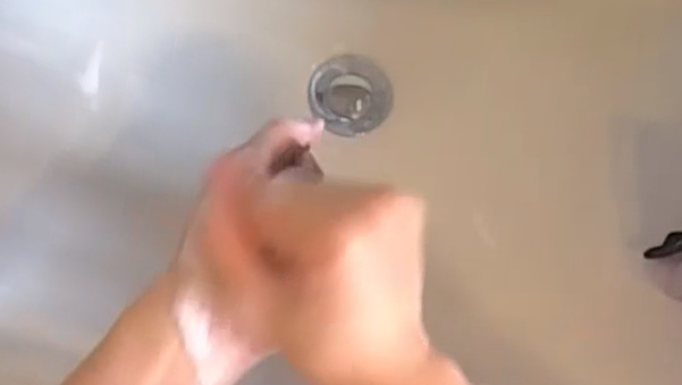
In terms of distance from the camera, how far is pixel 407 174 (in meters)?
0.668

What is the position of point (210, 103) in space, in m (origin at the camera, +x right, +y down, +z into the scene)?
(-0.090, -0.061, 0.570)

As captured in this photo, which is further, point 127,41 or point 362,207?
point 127,41

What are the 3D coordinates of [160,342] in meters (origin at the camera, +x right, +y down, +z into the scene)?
(-0.069, 0.058, 0.319)

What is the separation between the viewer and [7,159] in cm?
49.4

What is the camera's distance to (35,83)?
0.500 meters

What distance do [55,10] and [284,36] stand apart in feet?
0.533

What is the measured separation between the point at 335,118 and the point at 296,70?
4.4cm

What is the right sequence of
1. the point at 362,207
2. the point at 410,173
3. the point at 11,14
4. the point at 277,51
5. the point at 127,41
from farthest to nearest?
1. the point at 410,173
2. the point at 277,51
3. the point at 127,41
4. the point at 11,14
5. the point at 362,207

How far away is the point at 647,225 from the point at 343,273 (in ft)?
0.972

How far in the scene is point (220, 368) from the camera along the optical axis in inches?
12.97

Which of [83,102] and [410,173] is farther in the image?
[410,173]

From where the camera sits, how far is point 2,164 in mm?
492

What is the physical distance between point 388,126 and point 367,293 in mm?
379

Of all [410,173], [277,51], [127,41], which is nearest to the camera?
[127,41]

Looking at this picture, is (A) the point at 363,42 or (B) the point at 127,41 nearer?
(B) the point at 127,41

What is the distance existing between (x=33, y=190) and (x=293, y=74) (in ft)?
0.641

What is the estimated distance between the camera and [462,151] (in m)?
0.647

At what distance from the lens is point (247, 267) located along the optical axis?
313 mm

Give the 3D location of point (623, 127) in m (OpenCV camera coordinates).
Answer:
(0.189, -0.043, 0.558)

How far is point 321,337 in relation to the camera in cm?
30.8

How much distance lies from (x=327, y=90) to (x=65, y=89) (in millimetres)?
181

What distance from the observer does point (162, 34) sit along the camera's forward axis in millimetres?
551
